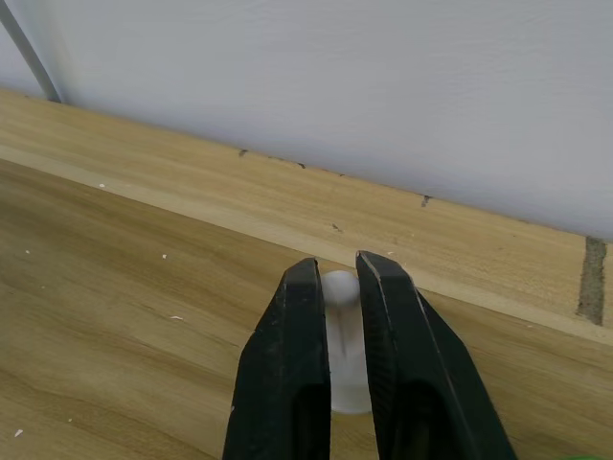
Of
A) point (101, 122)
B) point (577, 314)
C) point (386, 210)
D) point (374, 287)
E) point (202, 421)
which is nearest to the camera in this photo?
point (374, 287)

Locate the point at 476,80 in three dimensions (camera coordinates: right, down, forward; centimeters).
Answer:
(6.9, -6.0, 15.0)

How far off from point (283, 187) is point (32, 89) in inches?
8.09

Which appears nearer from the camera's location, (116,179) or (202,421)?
(202,421)

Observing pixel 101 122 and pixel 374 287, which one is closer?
pixel 374 287

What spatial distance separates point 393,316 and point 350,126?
0.440 ft

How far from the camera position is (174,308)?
13.6 centimetres

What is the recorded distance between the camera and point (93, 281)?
14.3 centimetres

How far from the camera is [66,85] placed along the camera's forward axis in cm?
24.0

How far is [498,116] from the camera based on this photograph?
0.16m

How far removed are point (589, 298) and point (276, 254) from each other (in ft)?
0.40

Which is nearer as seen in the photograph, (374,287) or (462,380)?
(462,380)

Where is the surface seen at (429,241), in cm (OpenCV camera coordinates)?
(5.1, 0.6, 15.7)

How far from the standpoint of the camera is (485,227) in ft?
0.53

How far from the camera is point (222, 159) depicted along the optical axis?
188 millimetres

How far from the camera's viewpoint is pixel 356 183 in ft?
0.58

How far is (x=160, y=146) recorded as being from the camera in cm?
19.4

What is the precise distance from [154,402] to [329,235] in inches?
3.46

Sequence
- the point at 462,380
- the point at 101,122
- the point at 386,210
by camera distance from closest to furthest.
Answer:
the point at 462,380
the point at 386,210
the point at 101,122

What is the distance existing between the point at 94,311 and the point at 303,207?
0.300 feet

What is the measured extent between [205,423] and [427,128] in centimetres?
14.7

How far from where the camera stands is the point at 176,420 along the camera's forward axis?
0.11 metres

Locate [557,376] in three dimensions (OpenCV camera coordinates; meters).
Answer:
(0.081, 0.048, 0.120)
